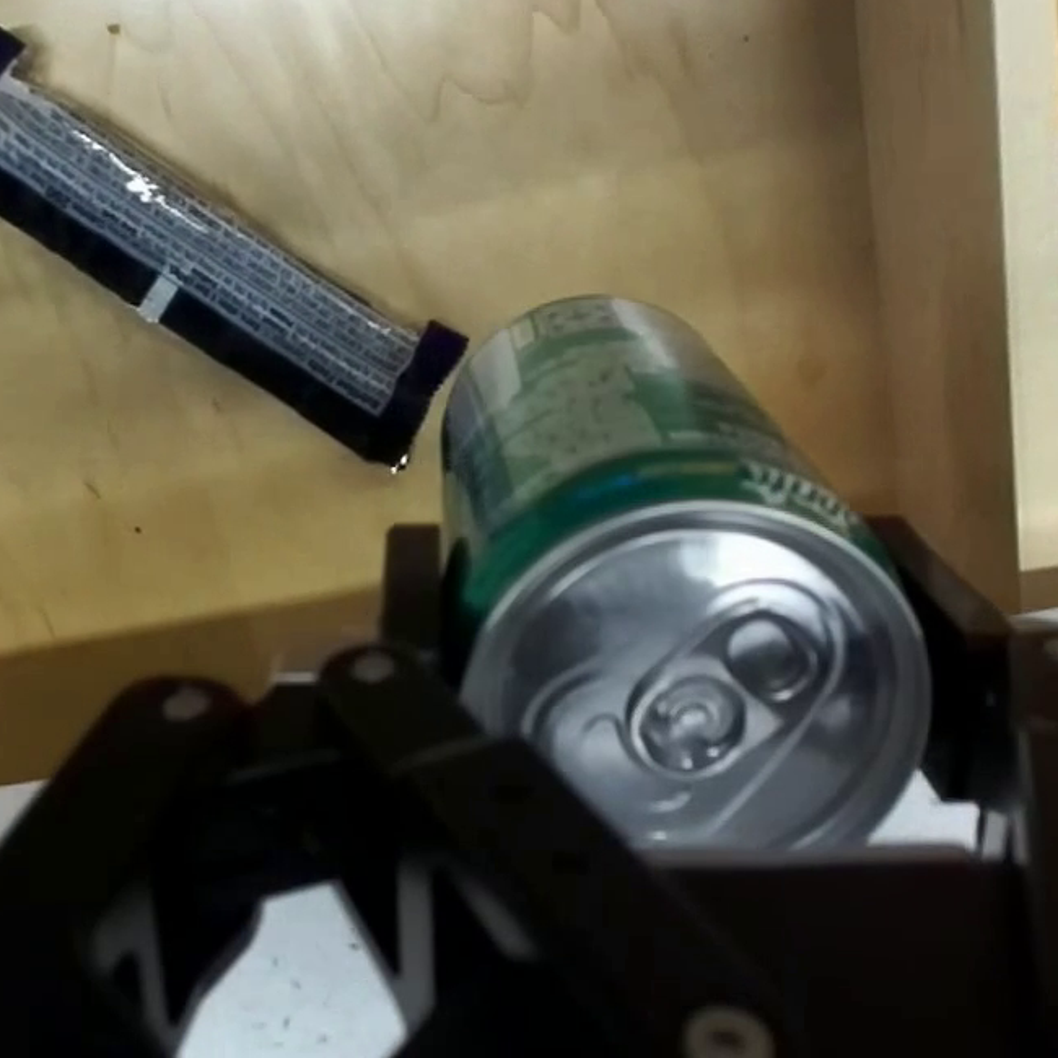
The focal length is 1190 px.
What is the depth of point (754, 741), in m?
0.141
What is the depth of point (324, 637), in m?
0.376
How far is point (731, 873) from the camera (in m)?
0.096
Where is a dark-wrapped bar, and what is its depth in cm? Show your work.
Location: (184, 259)
Endpoints: (137, 311), (213, 192)
Apparent size = sqrt((213 - 137)**2 + (311 - 192)**2) = 141 px
Physical size ~ 3.8 cm
Depth = focal length * physical size / apparent size = 1190 * 3.8 / 141 = 32.1 cm
